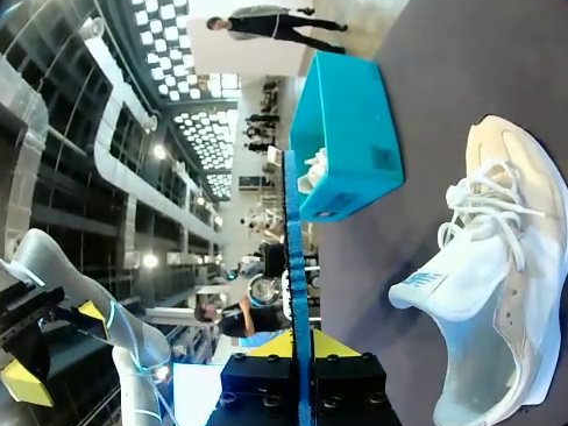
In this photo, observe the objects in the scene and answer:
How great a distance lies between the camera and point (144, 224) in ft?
21.85

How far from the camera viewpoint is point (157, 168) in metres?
6.93

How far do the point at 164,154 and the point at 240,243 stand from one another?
3.83 meters

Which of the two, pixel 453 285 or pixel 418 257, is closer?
pixel 453 285

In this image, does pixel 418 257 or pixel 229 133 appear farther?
pixel 229 133

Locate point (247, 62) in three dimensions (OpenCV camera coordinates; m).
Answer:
(-0.912, -3.531, 4.902)

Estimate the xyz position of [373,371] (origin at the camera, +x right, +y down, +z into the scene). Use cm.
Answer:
(3.0, 5.5, 6.8)

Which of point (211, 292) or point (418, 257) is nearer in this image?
point (418, 257)

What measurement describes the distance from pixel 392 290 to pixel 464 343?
0.348ft

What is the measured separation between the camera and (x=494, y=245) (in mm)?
111

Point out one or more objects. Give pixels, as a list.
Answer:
- insole [295,282]

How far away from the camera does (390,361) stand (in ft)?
1.24

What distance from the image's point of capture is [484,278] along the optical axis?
101 mm

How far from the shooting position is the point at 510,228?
107mm

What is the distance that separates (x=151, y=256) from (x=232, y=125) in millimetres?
4775

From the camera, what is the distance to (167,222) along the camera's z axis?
745.2 centimetres

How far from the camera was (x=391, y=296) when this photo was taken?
137 mm

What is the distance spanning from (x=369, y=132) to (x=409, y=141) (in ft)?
0.23
